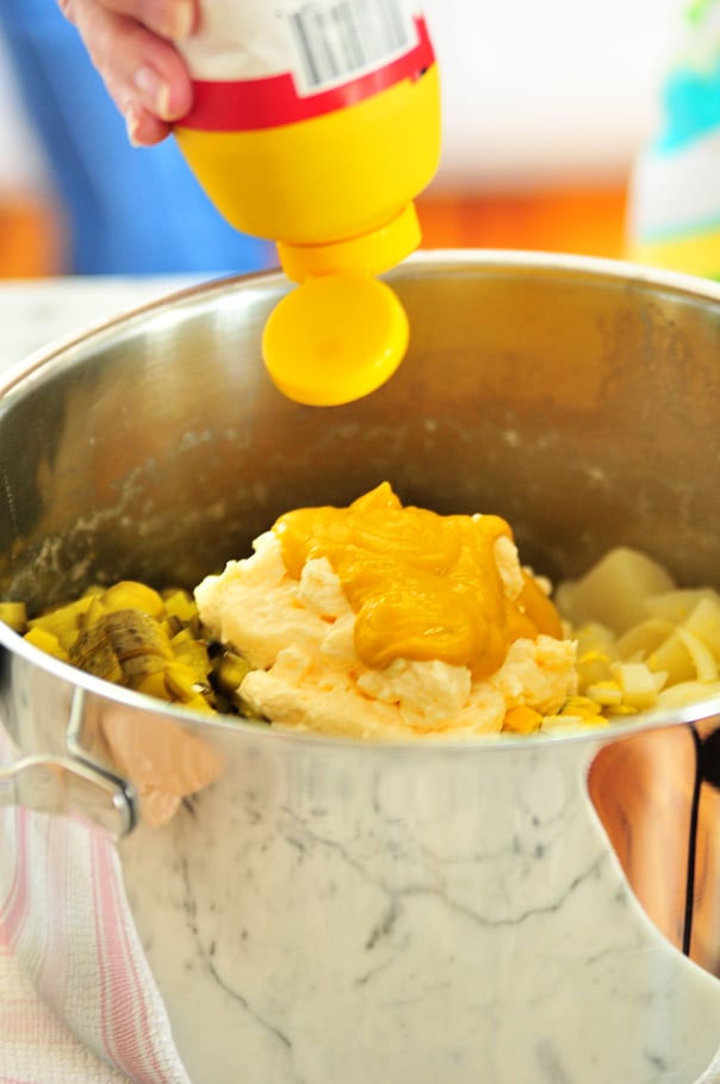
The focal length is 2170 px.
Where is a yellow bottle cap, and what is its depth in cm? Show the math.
Pixel: (335, 339)
Edge pixels: (268, 371), (402, 307)
Size in the image = sqrt((402 - 268)**2 + (371 - 307)**2) = 148 px
Actual size ~ 3.9 cm
Distance = focal length * actual size / size in the image = 2170 * 3.9 / 148 = 57.2 cm
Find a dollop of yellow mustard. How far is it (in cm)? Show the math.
Pixel: (419, 580)
Edge pixels: (280, 518), (559, 635)
Size in the image = sqrt((559 - 280)**2 + (635 - 518)**2) = 303 px
Actual size ~ 8.3 cm
Distance = focal length * actual size / size in the image = 2170 * 8.3 / 303 = 59.4 cm
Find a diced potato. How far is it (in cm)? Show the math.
Pixel: (614, 589)
Edge pixels: (562, 611), (665, 570)
Size in the image = sqrt((665 - 562)**2 + (611 - 570)**2) = 111 px
Actual size ~ 3.5 cm
Distance = focal length * actual size / size in the image = 2170 * 3.5 / 111 = 68.4 cm
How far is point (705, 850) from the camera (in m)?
0.480
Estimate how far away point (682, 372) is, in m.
0.662
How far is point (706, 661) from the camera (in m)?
0.640
